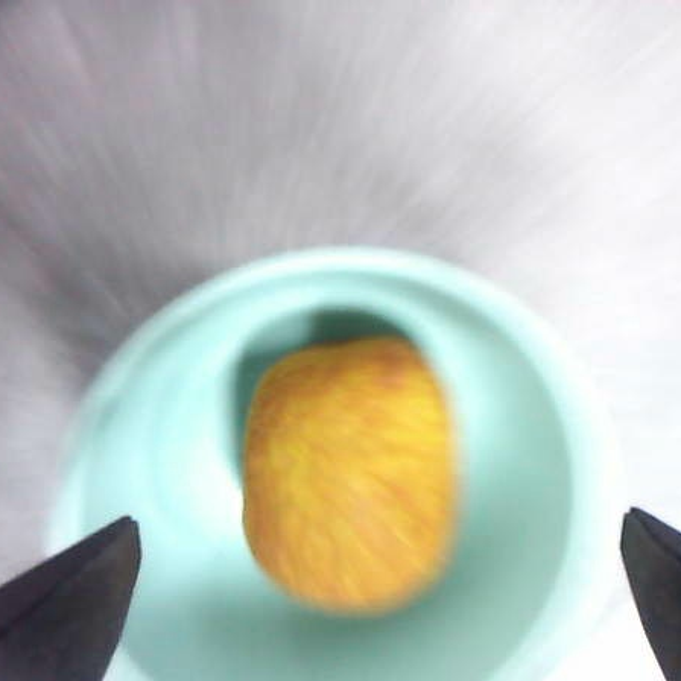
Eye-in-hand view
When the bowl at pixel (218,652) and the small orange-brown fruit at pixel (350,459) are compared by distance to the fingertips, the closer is the small orange-brown fruit.
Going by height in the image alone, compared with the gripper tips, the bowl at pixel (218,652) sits lower.
